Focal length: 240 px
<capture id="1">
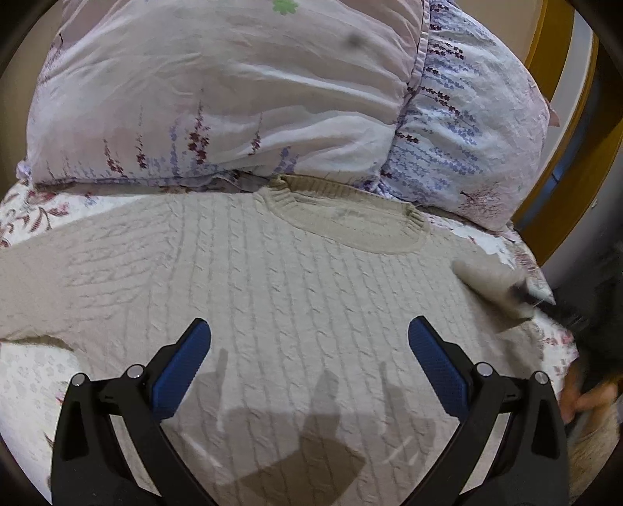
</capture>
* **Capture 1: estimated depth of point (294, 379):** 14 centimeters
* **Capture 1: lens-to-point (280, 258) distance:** 20 centimeters
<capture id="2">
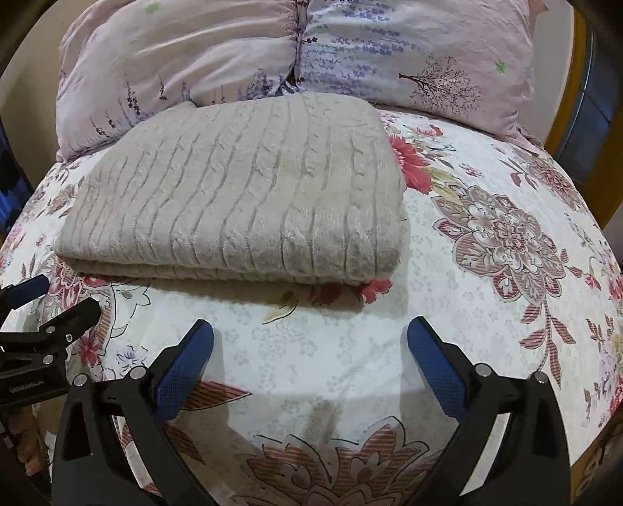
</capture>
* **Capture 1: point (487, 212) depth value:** 38 centimeters
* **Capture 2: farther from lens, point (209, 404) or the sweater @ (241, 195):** the sweater @ (241, 195)
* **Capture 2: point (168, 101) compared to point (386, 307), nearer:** point (386, 307)
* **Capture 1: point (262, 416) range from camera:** 12 centimeters
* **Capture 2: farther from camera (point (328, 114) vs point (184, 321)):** point (328, 114)
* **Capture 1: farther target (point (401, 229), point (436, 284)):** point (401, 229)
